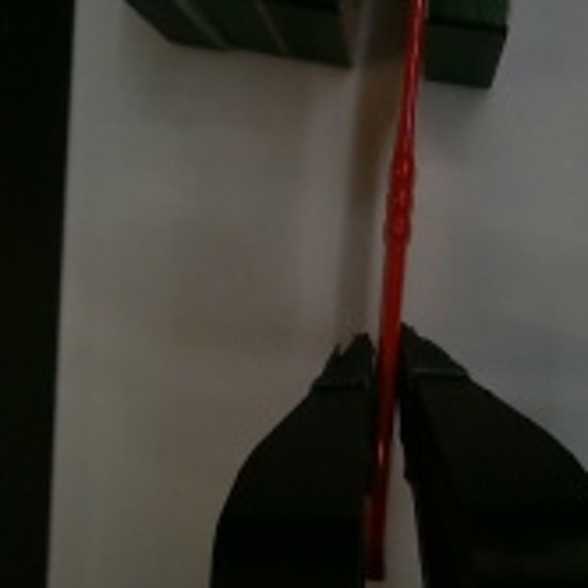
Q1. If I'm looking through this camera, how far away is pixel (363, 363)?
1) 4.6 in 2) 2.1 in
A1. 1) 4.6 in

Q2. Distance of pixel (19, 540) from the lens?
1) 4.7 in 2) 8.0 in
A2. 2) 8.0 in

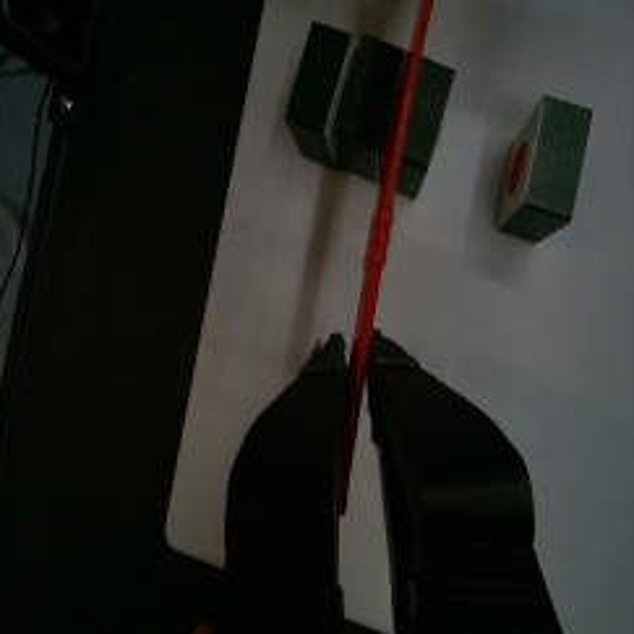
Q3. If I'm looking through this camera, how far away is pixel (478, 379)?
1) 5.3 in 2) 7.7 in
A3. 2) 7.7 in

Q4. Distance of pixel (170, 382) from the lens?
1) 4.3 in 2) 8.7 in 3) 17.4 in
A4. 2) 8.7 in

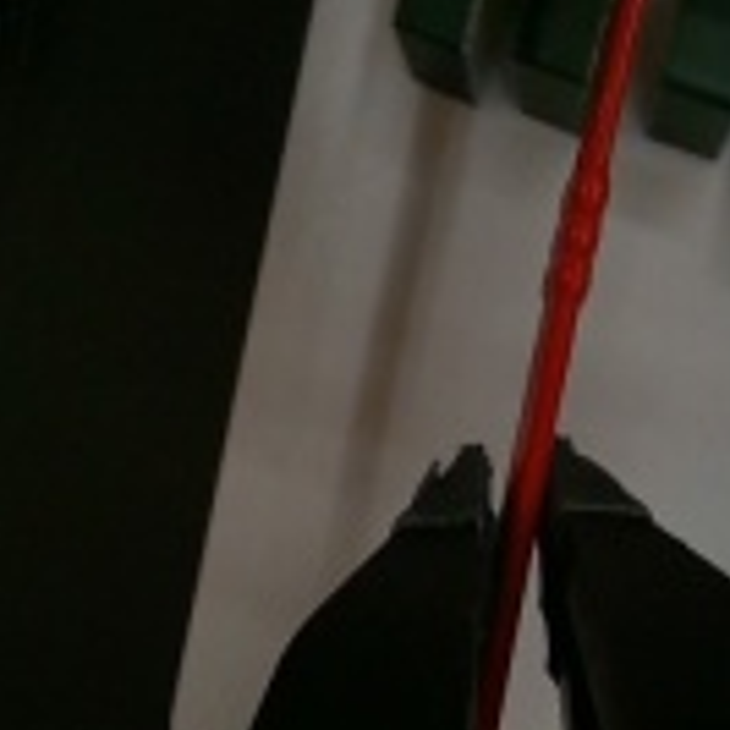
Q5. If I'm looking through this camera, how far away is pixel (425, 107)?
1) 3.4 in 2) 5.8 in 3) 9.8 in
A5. 3) 9.8 in

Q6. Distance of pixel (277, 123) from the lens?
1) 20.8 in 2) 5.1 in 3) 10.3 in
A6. 3) 10.3 in

